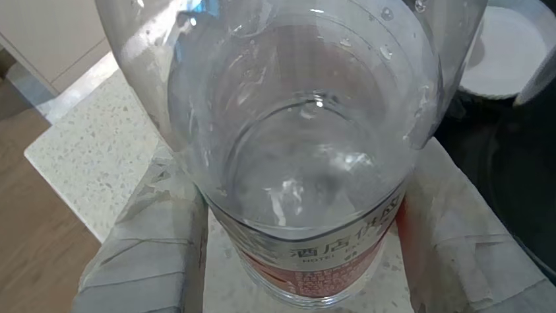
camera to the spot at pixel (x=496, y=17) distance pls
[inches] A rough figure will do. Digits only. Answer: 12
Depth of the spot at pixel (x=59, y=273) from the viewer? [inches] A rough figure will do. Digits only. Answer: 44
Please determine whether the spot at pixel (x=62, y=142) is closer to the camera than the spot at pixel (x=544, y=254). Answer: No
What depth does the camera see the spot at pixel (x=85, y=113) at? [inches] A rough figure will do. Digits only. Answer: 12
Can you tell how far the spot at pixel (x=108, y=68) is from the camera? [inches] A rough figure will do. Digits only. Answer: 56
What's the depth to the spot at pixel (x=51, y=66)? [inches] A rough figure will do. Digits only. Answer: 55
The spot at pixel (x=108, y=68) and the spot at pixel (x=496, y=17): distance? [inches] A rough figure will do. Digits only. Answer: 53
Find the real distance, not the image one, between the spot at pixel (x=544, y=254) and the spot at pixel (x=51, y=66). [inches] A rough figure will do. Digits only. Answer: 60
